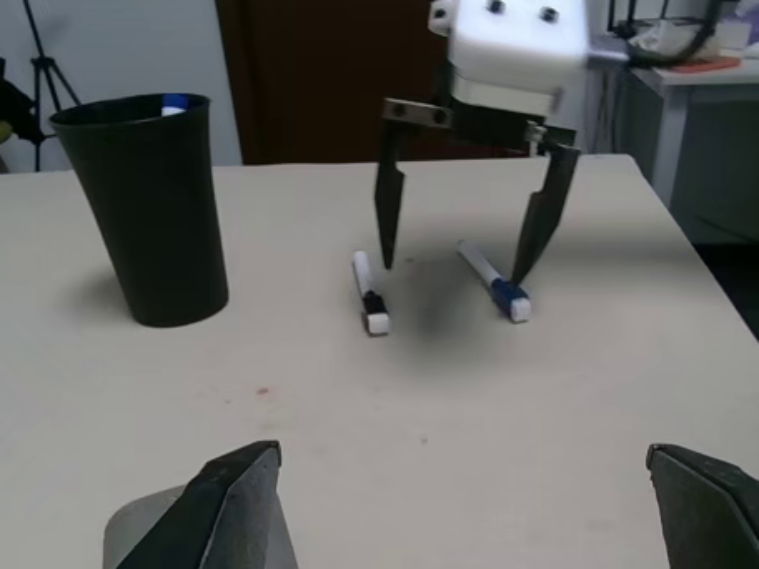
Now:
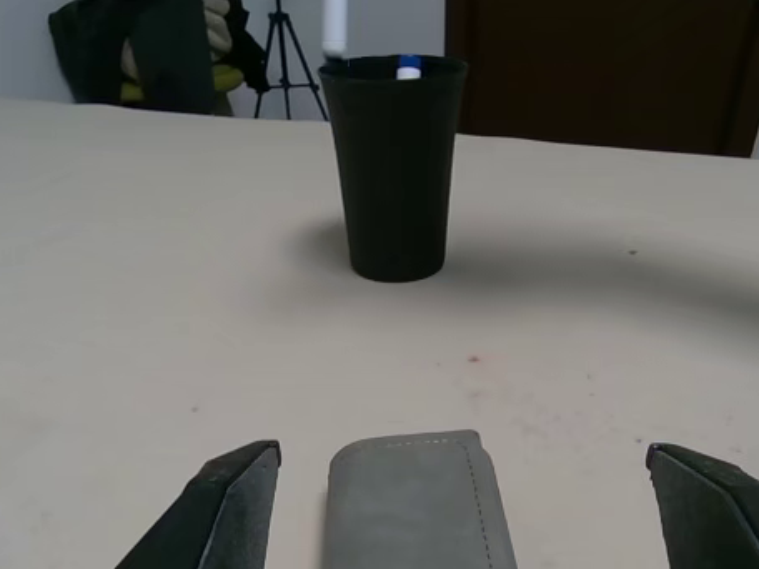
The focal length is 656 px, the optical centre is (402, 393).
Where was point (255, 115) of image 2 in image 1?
[33, 168]
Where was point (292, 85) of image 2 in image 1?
hidden
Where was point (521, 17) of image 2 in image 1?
[298, 45]
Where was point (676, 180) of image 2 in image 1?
[447, 187]
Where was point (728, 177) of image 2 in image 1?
[492, 178]
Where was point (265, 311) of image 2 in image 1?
[37, 379]
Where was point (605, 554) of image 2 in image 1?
[400, 559]
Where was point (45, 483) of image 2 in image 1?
out of view
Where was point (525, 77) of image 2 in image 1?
[312, 102]
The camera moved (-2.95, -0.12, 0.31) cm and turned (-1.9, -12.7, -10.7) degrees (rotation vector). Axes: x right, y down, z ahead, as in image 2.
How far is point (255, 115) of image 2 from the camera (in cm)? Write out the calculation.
In image 1: (33, 168)
Lens distortion: small
With the camera's turn undone = (33, 168) rotated by (1.9, 12.7, 10.7) degrees = (246, 116)
Shift in x = 246 − 255 = -9 px, too small to triangulate
Depth ≈ 214.3 cm
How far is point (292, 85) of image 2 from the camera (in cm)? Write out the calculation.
In image 1: hidden, so can't triangulate
Depth ≈ 210.7 cm
